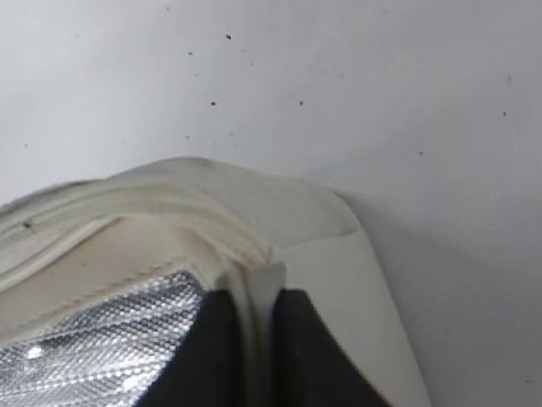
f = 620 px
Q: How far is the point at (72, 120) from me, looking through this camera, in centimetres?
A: That's 28.5 cm.
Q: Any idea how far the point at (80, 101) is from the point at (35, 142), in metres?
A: Around 0.031 m.
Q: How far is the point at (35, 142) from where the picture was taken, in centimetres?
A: 29.2 cm from the camera.
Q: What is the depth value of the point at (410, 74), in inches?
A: The point at (410, 74) sits about 9.3 in away.
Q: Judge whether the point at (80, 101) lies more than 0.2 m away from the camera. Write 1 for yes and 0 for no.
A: 1
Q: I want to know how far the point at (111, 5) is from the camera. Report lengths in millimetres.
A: Close to 276 mm.
